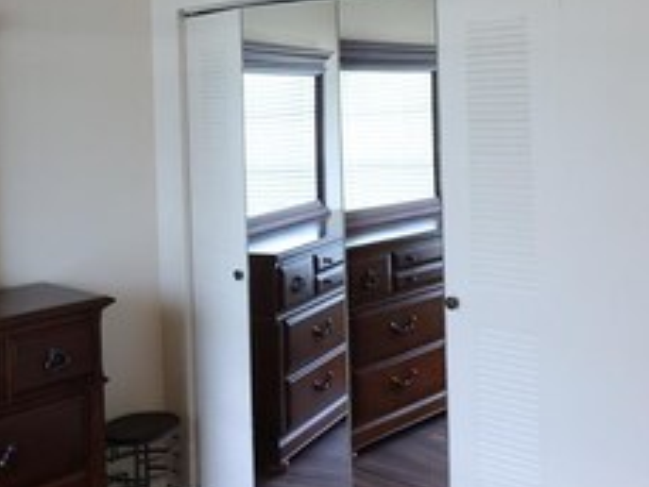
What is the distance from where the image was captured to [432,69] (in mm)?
2660

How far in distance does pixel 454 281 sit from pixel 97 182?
1.64m

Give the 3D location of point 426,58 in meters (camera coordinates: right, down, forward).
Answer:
(0.32, -0.59, 2.67)

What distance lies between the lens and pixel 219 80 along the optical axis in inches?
136

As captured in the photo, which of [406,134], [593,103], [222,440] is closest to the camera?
[593,103]

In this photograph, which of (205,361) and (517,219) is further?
(205,361)

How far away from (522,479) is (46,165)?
2116 mm

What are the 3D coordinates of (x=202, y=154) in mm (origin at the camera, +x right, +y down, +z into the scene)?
(-481, -375, 3606)

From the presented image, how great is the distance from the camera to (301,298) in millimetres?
3237

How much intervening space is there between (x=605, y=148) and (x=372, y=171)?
87 cm

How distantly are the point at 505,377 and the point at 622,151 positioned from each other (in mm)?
800

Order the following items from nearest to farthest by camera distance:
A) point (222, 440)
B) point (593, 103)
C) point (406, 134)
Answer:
1. point (593, 103)
2. point (406, 134)
3. point (222, 440)

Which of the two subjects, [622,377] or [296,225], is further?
[296,225]

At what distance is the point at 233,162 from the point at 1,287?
0.96 m

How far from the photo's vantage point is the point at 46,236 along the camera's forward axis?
11.6ft

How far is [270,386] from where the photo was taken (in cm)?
342

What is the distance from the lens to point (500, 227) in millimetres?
2585

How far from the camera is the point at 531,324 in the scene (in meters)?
2.55

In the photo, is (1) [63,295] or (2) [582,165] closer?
(2) [582,165]

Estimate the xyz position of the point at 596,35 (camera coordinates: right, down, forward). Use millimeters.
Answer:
(738, -563, 2245)

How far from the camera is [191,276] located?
12.4 ft

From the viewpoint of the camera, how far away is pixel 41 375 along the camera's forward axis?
121 inches

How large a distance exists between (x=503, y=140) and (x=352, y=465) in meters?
1.30
